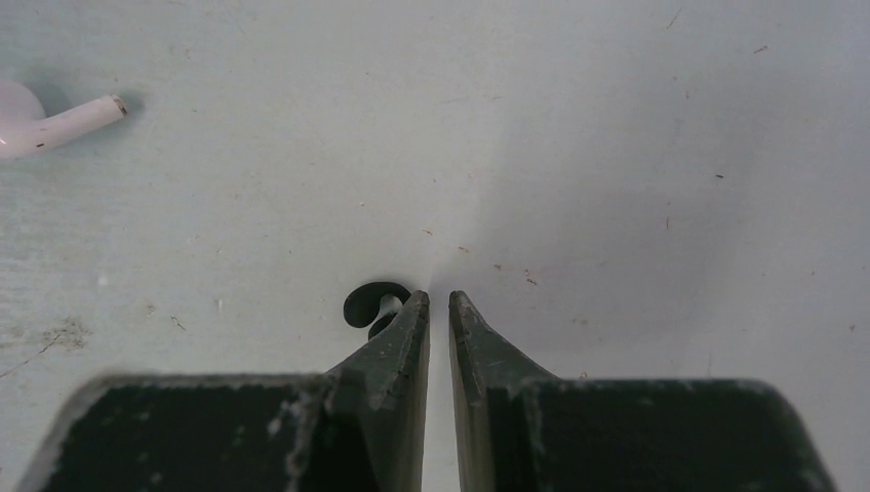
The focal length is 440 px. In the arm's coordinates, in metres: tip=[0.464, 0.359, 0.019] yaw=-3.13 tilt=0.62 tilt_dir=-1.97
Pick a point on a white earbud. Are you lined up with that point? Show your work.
White earbud: pixel (34, 133)
Going straight down, the gripper lands at: (429, 288)
Offset right in the picture ≈ -0.098 m
Offset up in the picture ≈ 0.058 m
Picture right, in the arm's axes = (cos(yaw), sin(yaw)) = (cos(-3.13), sin(-3.13)) = (-1.000, -0.012)
Picture up, in the arm's axes = (-sin(yaw), cos(yaw)) = (0.012, -1.000)
Move = offset right × picture right + offset up × picture up = -0.098 × (-1.000, -0.012) + 0.058 × (0.012, -1.000) = (0.099, -0.057) m
New position = tip + move = (0.464, 0.359) + (0.099, -0.057) = (0.563, 0.302) m
Length of the move = √(0.099² + (-0.057)²) = 0.114 m
Lined up (within 0.02 m)? 0.114 ≥ 0.02, so no
